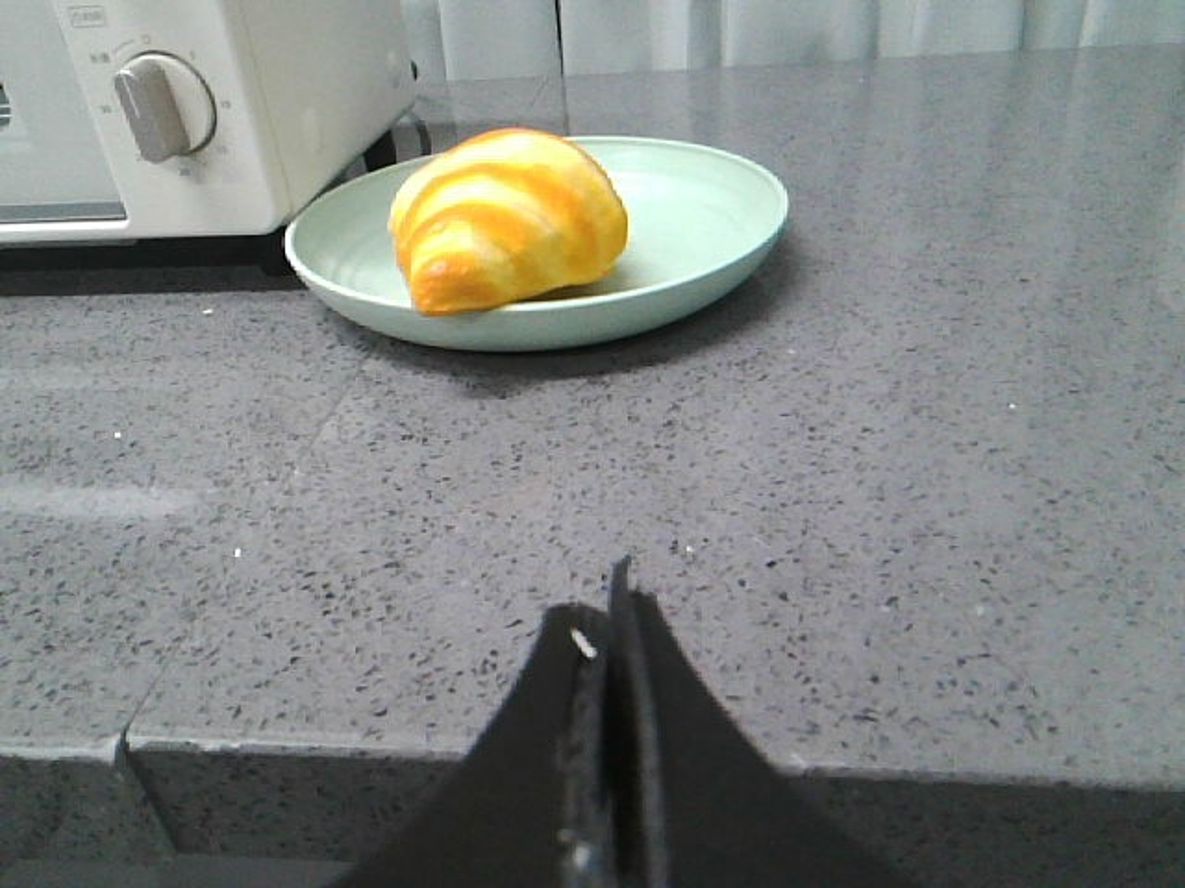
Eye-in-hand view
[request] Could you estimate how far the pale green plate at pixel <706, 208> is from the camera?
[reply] Looks like 40.0 centimeters.
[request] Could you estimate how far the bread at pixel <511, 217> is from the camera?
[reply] Looks like 28.3 centimeters.
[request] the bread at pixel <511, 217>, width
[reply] It's about 7.6 centimeters across.
